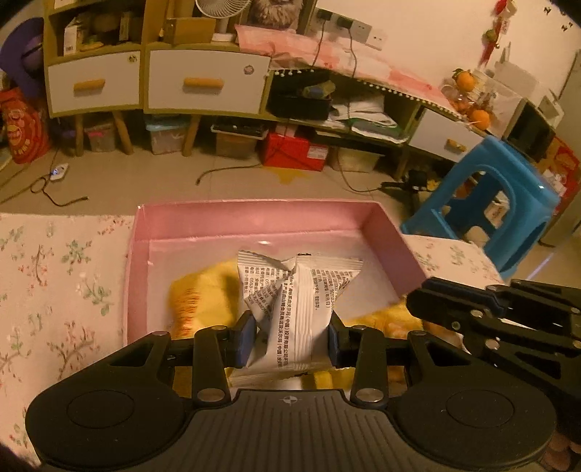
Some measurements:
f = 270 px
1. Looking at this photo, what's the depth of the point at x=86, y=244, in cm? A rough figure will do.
22 centimeters
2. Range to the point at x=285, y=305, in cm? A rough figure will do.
14 centimeters
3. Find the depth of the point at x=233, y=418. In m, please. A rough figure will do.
0.05 meters
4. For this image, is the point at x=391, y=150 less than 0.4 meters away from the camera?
No
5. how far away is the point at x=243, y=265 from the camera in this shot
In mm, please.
153 millimeters
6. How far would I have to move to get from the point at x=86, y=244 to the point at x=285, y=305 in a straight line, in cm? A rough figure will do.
22 centimeters
